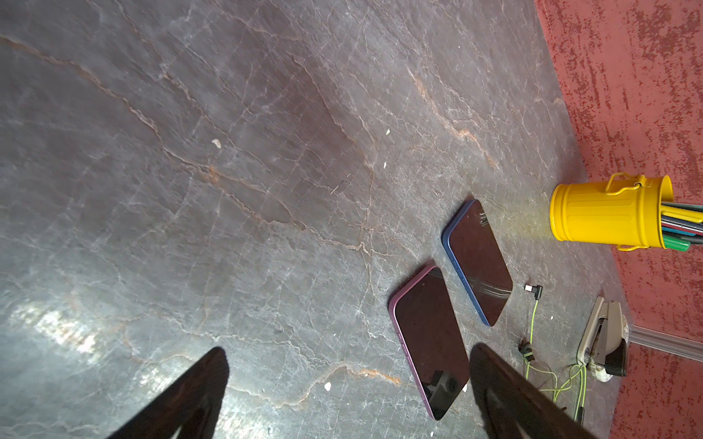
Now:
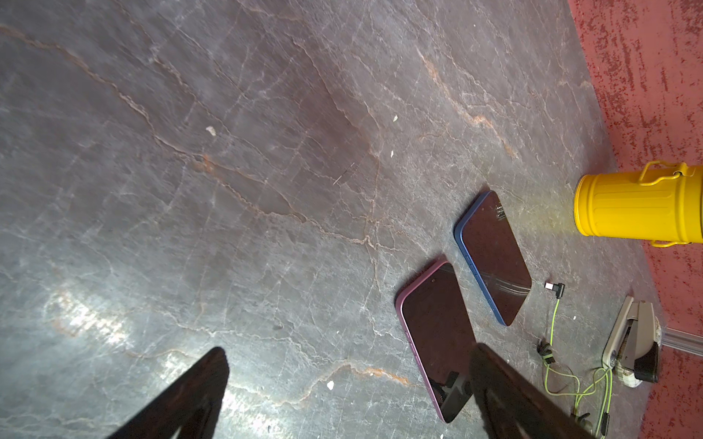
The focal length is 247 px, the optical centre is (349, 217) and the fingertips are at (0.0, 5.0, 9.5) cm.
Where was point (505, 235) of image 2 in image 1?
[488, 241]
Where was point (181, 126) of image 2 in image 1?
[188, 138]
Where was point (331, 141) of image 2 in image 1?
[329, 153]
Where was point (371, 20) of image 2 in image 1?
[365, 41]
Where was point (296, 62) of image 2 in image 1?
[296, 79]
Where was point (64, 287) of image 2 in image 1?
[73, 295]
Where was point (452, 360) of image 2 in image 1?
[440, 359]
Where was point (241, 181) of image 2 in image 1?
[244, 191]
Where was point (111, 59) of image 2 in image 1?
[123, 74]
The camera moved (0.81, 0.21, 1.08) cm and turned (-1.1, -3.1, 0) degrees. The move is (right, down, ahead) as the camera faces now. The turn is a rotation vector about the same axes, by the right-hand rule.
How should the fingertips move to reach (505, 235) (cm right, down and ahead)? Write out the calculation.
Match in image 1: (488, 241)
Lens distortion: small
With the camera's turn undone = (488, 241) rotated by (1.1, 3.1, 0) degrees = (506, 237)
Shift in y = 237 − 235 = 2 px, too small to triangulate
Depth by eye ≈ 27.8 cm
Right of the camera ≈ 17.7 cm
Down from the camera ≈ 1.9 cm
Offset = (right, down, depth) − fingertips = (17.7, 1.9, 27.8) − (0.0, 5.0, 9.5) = (17.7, -3.1, 18.3) cm
Between the fingers? no
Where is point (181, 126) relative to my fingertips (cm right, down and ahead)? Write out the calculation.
Match in image 1: (188, 138)
Lens distortion: small
With the camera's turn undone = (188, 138) rotated by (1.1, 3.1, 0) degrees = (205, 135)
Shift in x = 205 − 181 = 24 px
Pixels from centre = 205 − 349 = -144 px
Depth = (focal length × move right − pixels from centre × move ahead) ÷ shift = (247 × 0.81 − (-144) × 1.08) ÷ 24 = (200.07 − (-155.52)) ÷ 24 = 355.59 ÷ 24 = 14.8 cm
Right of the camera ≈ -10.1 cm
Down from the camera ≈ -5.2 cm
Offset = (right, down, depth) − fingertips = (-10.1, -5.2, 14.8) − (0.0, 5.0, 9.5) = (-10.1, -10.2, 5.3) cm
Between the fingers? no
